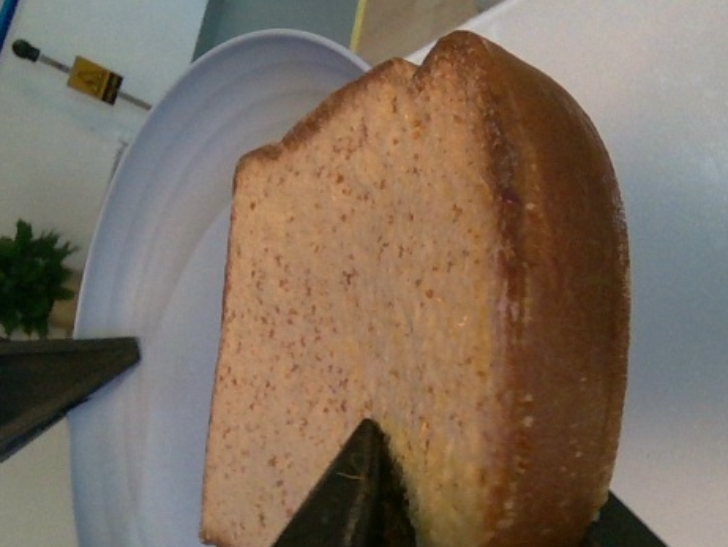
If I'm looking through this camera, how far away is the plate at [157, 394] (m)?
approximately 0.248 m
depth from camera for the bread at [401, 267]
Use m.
approximately 0.094 m
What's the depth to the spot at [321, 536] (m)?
approximately 0.071 m
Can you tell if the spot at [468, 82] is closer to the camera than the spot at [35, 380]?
yes
